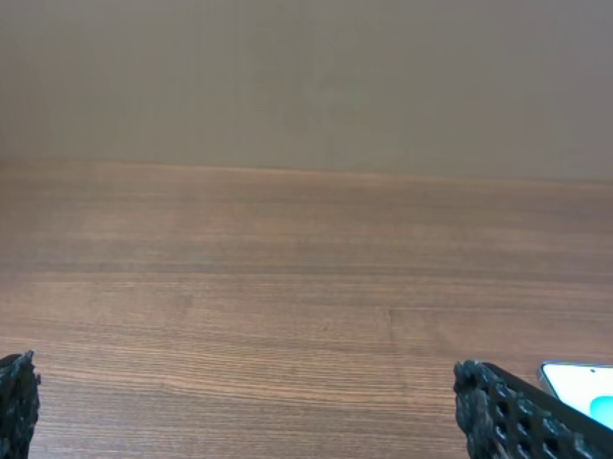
Query: Determine, in the wrist camera frame, whether the TCP must shift up or down to point straight at the phone.
Result: down
Query: The phone: how far in front of the fingers, along the direction the hand points?
Result: about 14.6 cm
Query: Need the left-right offset of the phone wrt the fingertips.
Result: right: 23.3 cm
